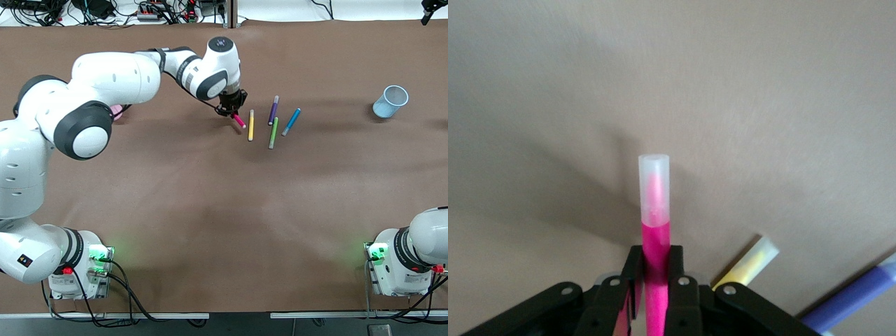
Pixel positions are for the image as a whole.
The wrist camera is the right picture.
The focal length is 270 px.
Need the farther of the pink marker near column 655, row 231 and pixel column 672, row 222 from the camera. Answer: pixel column 672, row 222
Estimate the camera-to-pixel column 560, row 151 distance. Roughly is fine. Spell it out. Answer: one hundred seventy-three millimetres
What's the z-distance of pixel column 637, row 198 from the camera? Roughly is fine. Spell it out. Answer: one hundred eighty-three millimetres
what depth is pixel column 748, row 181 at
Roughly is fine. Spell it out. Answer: one hundred eighty-four millimetres
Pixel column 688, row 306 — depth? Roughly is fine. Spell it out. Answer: ninety-six millimetres
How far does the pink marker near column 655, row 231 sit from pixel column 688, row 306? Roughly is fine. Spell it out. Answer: forty-nine millimetres
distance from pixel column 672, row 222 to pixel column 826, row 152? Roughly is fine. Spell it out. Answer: one hundred fifteen millimetres
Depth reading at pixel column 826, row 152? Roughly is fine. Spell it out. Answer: one hundred eighty-two millimetres
